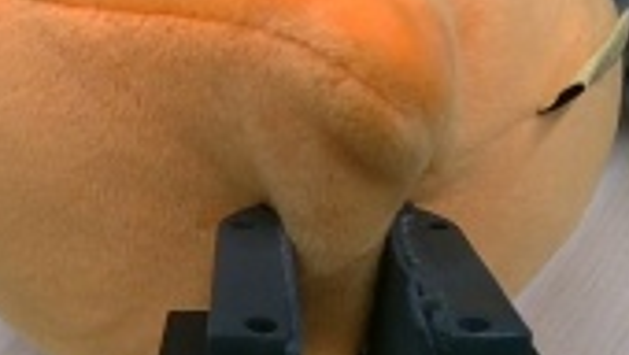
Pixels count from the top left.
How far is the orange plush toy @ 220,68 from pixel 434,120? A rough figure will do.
The estimated distance from pixel 434,120 to the orange plush toy @ 220,68 is 1 inch.
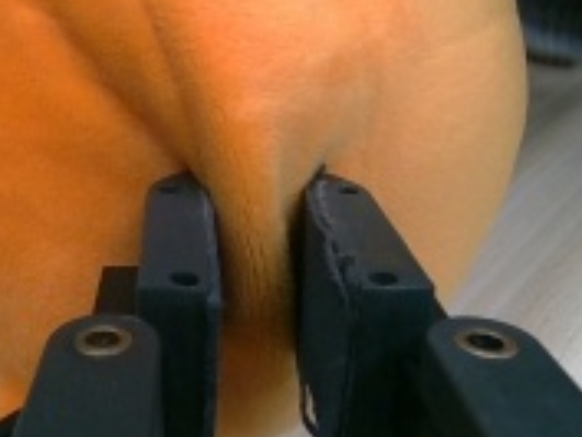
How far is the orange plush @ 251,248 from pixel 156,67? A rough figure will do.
The estimated distance from pixel 156,67 to the orange plush @ 251,248 is 1 inch.
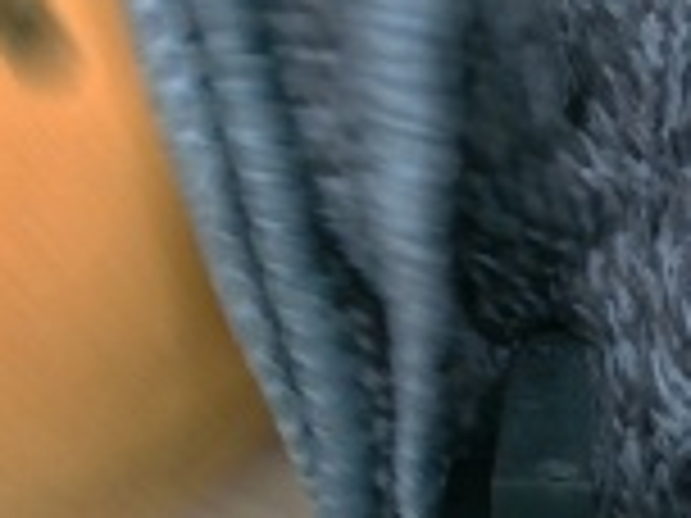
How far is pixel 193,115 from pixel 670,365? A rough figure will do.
The estimated distance from pixel 670,365 to pixel 193,115 is 2 inches.
